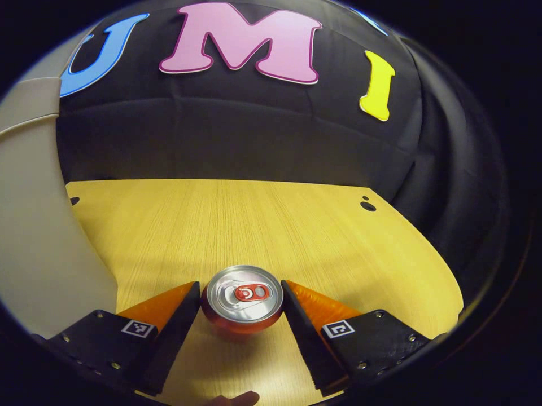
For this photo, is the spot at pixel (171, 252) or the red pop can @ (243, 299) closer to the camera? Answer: The red pop can @ (243, 299)
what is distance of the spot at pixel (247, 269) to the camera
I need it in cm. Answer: 13.5 cm
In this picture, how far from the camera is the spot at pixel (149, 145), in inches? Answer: 13.8 in
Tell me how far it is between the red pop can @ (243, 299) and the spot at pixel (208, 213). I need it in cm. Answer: 26.6 cm
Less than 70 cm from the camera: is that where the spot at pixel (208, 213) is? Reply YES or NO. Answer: YES
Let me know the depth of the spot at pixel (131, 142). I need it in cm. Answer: 32.6 cm
